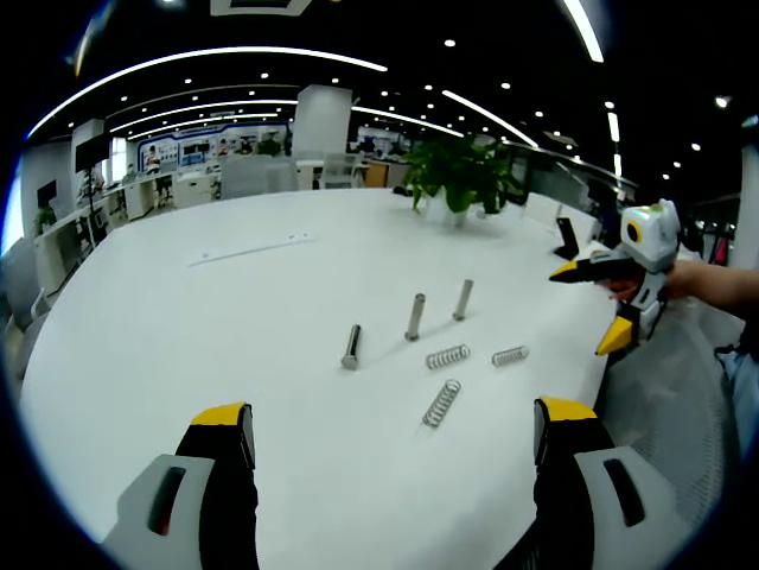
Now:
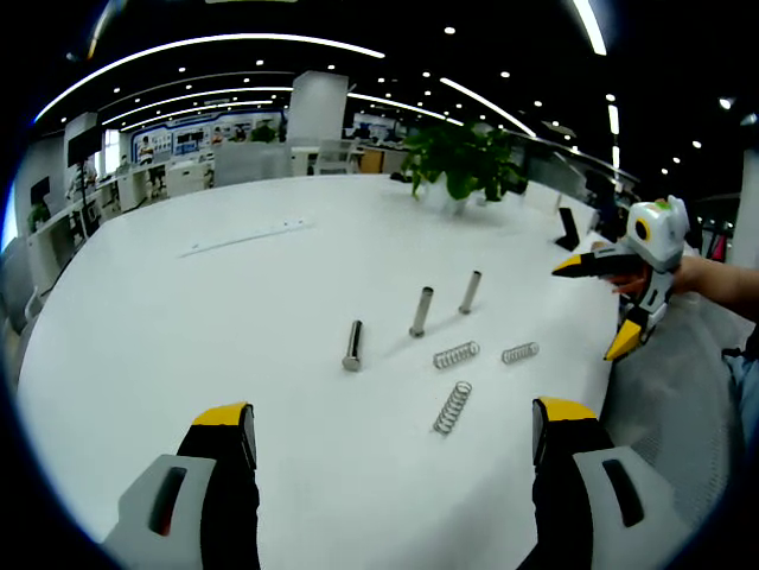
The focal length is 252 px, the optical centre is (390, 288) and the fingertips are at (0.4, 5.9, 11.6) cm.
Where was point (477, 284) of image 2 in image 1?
[469, 292]
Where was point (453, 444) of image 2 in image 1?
[442, 439]
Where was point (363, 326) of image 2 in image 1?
[361, 329]
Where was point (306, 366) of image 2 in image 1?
[305, 366]
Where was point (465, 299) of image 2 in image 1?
[459, 306]
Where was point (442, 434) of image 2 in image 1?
[431, 427]
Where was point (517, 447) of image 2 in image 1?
[507, 442]
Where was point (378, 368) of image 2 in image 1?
[374, 368]
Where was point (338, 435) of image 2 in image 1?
[334, 427]
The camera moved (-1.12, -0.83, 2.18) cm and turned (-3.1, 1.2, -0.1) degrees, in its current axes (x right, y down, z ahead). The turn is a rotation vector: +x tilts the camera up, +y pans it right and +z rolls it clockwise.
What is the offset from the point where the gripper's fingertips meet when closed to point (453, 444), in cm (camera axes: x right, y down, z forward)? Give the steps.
In image 1: (442, 439)
Lens distortion: too large to triangulate
Estimated depth ~ 17.1 cm
Right of the camera ~ 5.1 cm
Down from the camera ~ 12.7 cm
Offset = (right, down, depth) - fingertips = (5.1, 12.7, 17.1) - (0.4, 5.9, 11.6) = (4.7, 6.8, 5.5) cm
Between the fingers? no
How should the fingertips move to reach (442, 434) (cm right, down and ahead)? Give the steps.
In image 1: (431, 427)
Lens distortion: too large to triangulate
Estimated depth ~ 17.9 cm
Right of the camera ~ 4.3 cm
Down from the camera ~ 12.0 cm
Offset = (right, down, depth) - fingertips = (4.3, 12.0, 17.9) - (0.4, 5.9, 11.6) = (3.9, 6.1, 6.3) cm
Between the fingers? no
